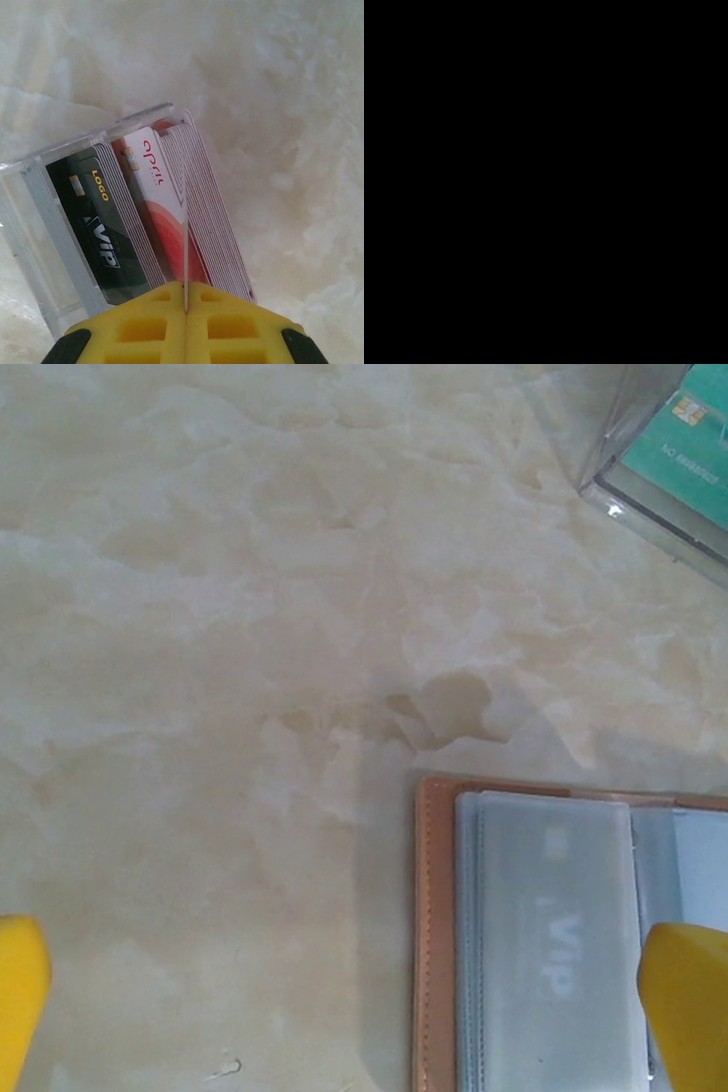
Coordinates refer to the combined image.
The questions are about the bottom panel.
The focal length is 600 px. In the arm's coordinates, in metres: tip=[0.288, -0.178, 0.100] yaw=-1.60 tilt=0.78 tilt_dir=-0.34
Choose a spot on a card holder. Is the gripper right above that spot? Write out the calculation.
Card holder: at (437, 940)
Where the gripper would land: (256, 928)
Gap right in the picture ≈ 0.053 m
Gap up in the picture ≈ -0.003 m
Picture right, in the arm's axes = (cos(yaw), sin(yaw)) = (cos(-1.60), sin(-1.60)) = (-0.029, -1.000)
Picture up, in the arm's axes = (-sin(yaw), cos(yaw)) = (1.000, -0.029)
Move = gap right × picture right + gap up × picture up = 0.053 × (-0.029, -1.000) + (-0.003) × (1.000, -0.029) = (-0.005, -0.053) m
Target = tip + move = (0.288, -0.178) + (-0.005, -0.053) = (0.283, -0.231) m
Distance to move = √((-0.005)² + (-0.053)²) = 0.053 m
Lined up (within 0.02 m)? 0.053 ≥ 0.02, so no
